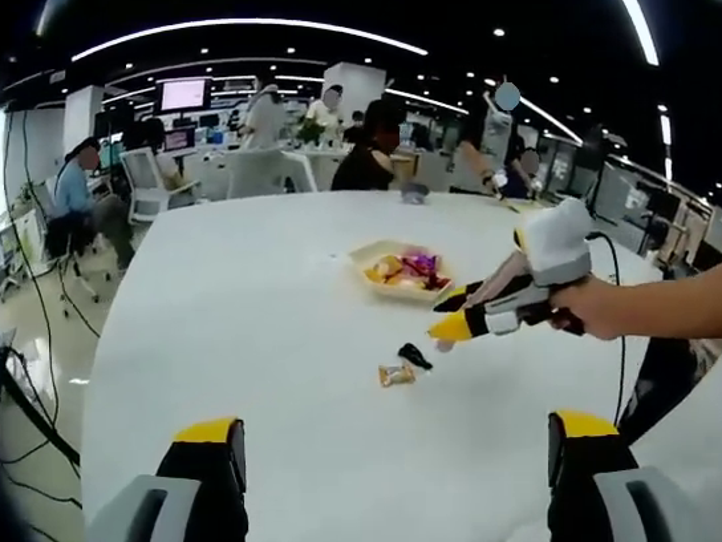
depth to the orange-wrapped candy at column 394, row 375 = 32.2 centimeters
depth to point column 378, row 134 = 120.3 centimeters
depth to point column 443, row 106 = 486.8 centimeters
depth to point column 284, row 198 = 101.6 centimeters
depth to point column 195, row 373 = 29.4 centimeters
depth to point column 171, row 265 = 52.2 centimeters
the orange-wrapped candy at column 394, row 375 to point column 284, row 198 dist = 86.6 centimeters
point column 428, row 385 depth from viewpoint = 31.7 centimeters
